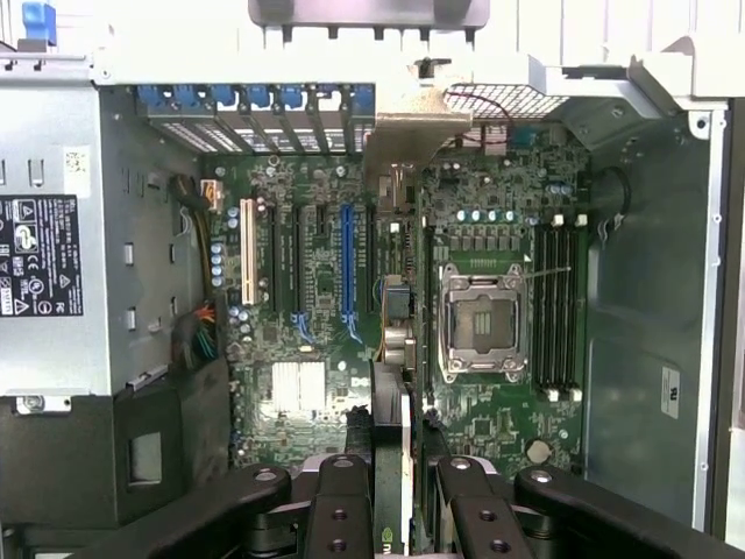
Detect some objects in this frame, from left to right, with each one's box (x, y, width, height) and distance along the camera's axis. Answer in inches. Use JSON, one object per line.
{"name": "green motherboard", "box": [204, 129, 384, 346], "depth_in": 15.3}
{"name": "black memory slot", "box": [267, 206, 15, 106], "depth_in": 15.2}
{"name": "black memory slot", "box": [291, 205, 14, 107], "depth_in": 15.2}
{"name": "blue expansion slot", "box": [340, 204, 22, 140], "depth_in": 15.2}
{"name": "black memory slot", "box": [364, 205, 13, 108], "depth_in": 15.2}
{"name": "black memory slot", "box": [418, 226, 19, 173], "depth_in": 15.6}
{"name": "silver CPU socket", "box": [439, 263, 88, 120], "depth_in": 15.5}
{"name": "black memory slot", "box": [532, 228, 15, 159], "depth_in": 15.6}
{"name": "black memory slot", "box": [539, 229, 12, 159], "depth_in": 15.5}
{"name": "black memory slot", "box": [546, 231, 13, 156], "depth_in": 15.4}
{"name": "black memory slot", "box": [551, 228, 12, 159], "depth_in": 15.6}
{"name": "black memory slot", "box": [556, 228, 14, 160], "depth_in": 15.2}
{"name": "black memory slot", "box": [567, 228, 12, 160], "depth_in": 15.2}

